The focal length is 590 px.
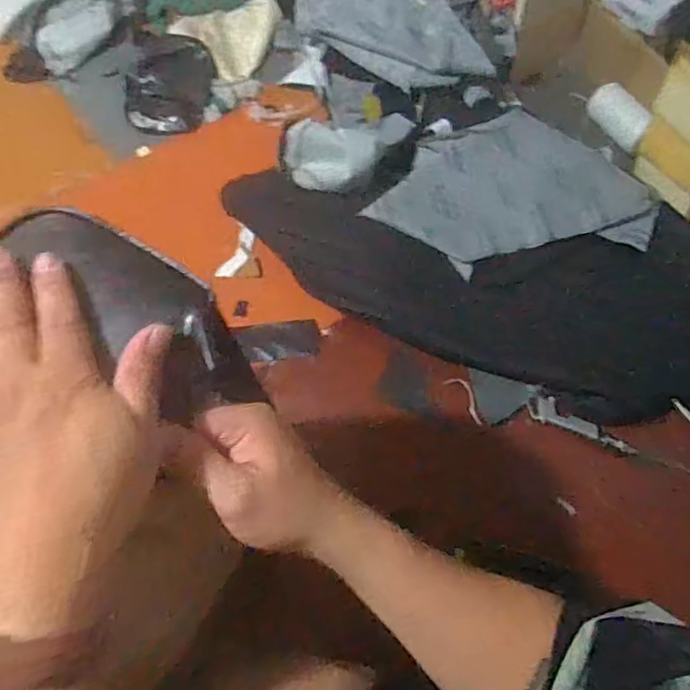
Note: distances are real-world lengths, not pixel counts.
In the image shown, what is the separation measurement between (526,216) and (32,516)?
797 millimetres

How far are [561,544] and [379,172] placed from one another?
63.9cm

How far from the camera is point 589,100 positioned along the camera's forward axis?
101.3 centimetres

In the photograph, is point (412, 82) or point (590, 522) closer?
point (590, 522)

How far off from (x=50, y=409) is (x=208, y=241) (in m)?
0.73

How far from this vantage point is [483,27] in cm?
102.0

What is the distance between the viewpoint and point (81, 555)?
0.28 m

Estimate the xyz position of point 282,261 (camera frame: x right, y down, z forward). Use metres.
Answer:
(-0.095, -0.135, 0.950)

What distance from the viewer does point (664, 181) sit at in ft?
2.89

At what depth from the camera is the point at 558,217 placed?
34.78 inches

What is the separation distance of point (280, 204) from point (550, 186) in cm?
43.4

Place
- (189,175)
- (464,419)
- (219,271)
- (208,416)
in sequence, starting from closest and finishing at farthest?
(208,416)
(464,419)
(219,271)
(189,175)

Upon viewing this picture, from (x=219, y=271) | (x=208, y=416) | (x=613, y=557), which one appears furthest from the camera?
(x=219, y=271)

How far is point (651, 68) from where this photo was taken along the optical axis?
0.90 m

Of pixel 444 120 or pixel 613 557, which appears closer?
pixel 613 557

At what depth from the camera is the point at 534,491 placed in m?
0.80

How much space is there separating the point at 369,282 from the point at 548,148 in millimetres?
375

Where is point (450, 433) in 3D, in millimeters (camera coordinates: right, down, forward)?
(158, 129, 852)

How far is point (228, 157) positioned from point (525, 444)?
714mm

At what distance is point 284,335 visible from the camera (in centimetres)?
91.1

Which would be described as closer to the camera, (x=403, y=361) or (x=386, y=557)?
(x=386, y=557)

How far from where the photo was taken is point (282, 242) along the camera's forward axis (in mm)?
952

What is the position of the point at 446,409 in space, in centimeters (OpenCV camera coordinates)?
(15.3, 9.5, 85.9)
